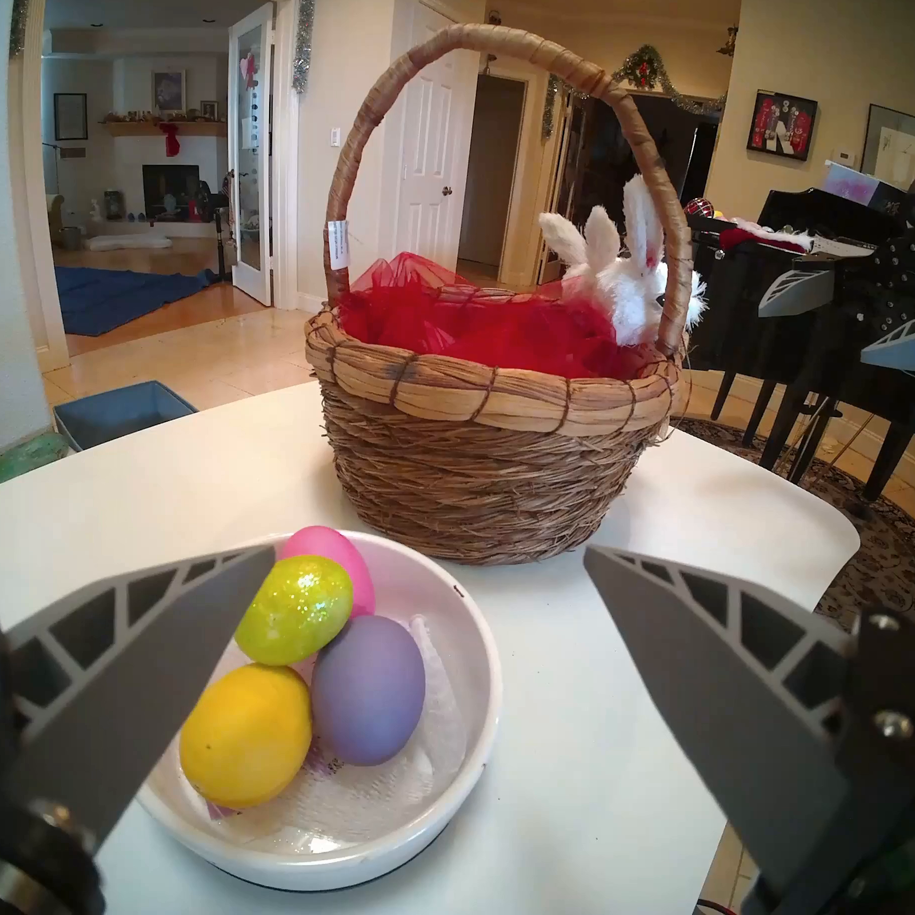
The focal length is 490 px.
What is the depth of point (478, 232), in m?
4.577
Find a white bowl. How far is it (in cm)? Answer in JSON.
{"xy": [413, 586], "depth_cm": 21.9}
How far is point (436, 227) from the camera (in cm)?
349.1
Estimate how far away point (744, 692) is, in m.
0.062
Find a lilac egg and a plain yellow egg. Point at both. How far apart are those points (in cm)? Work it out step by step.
Lilac egg: at (369, 675), depth ≈ 15.8 cm
Plain yellow egg: at (249, 730), depth ≈ 13.6 cm
Difference across the image ≈ 3.5 cm
Depth difference = 15.8 - 13.6 = 2.2 cm
Straight-line distance = √(difference across the image² + depth difference²) = √(3.5² + 2.2²) = 4.1 cm
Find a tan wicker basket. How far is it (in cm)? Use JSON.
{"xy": [471, 462], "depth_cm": 24.6}
